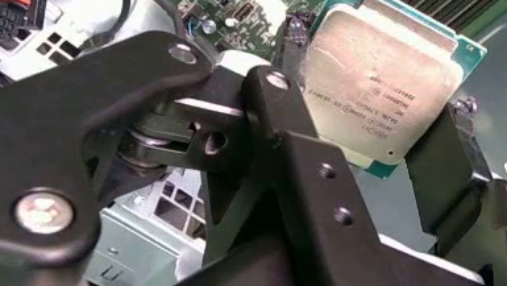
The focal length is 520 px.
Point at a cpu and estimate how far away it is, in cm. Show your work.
Location: (386, 70)
Edge pixels: (308, 44), (438, 115)
Size in pixels = sqrt((438 - 308)**2 + (115 - 44)**2) = 148 px
Real size ~ 4.3 cm
Distance = focal length * real size / size in pixels = 520 * 4.3 / 148 = 15.1 cm
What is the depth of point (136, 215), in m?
0.275
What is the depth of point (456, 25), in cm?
29.3
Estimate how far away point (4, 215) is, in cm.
5.9
